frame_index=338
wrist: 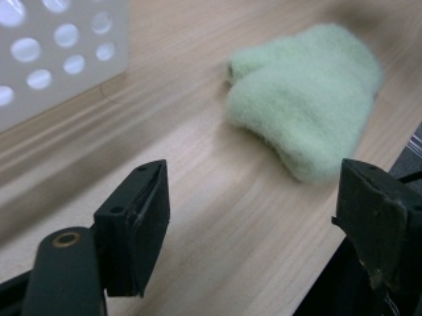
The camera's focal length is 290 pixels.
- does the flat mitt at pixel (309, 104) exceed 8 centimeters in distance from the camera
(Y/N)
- Y
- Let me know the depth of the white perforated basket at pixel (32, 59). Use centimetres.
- 10.9 centimeters
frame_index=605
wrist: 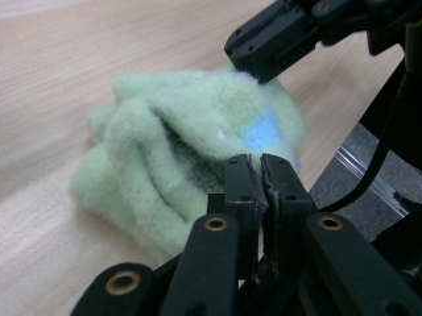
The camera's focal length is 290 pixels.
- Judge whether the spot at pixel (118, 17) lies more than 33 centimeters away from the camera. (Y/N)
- N
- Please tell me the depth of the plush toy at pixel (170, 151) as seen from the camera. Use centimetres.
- 11.9 centimeters
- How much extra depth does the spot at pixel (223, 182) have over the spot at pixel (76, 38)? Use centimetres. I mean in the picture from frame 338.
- 2.3 centimeters
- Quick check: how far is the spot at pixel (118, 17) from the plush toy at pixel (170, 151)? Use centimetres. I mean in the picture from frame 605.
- 13.0 centimeters
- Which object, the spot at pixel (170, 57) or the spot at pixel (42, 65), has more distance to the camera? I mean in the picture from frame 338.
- the spot at pixel (170, 57)
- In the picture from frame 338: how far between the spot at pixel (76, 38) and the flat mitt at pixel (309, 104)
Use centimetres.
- 10.5 centimeters
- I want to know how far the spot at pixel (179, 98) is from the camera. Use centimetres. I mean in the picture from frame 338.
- 15.6 centimeters
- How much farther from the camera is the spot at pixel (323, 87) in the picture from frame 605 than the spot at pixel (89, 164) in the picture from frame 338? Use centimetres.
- 11.0 centimeters
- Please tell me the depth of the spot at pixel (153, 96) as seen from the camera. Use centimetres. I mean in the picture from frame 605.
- 10.7 centimeters
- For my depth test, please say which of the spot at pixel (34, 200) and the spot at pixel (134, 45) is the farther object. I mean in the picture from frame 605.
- the spot at pixel (134, 45)
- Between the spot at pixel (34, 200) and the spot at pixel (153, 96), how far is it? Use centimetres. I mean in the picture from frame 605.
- 6.9 centimeters
